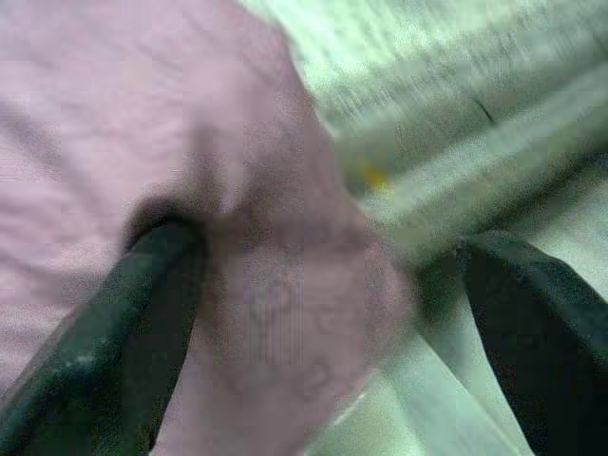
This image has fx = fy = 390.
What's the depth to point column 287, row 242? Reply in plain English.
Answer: The distance from the camera to point column 287, row 242 is 116 millimetres.
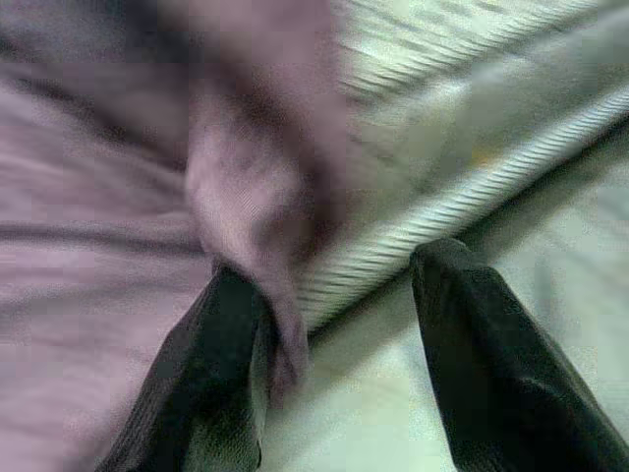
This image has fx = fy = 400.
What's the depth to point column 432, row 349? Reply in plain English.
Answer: The distance from the camera to point column 432, row 349 is 87 millimetres.
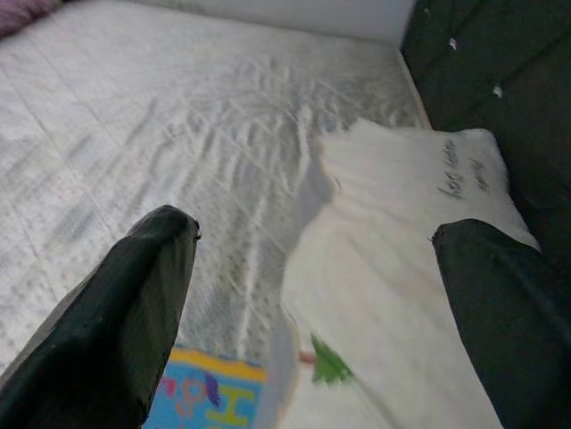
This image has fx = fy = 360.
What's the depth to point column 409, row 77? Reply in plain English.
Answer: The distance from the camera to point column 409, row 77 is 1065 millimetres.
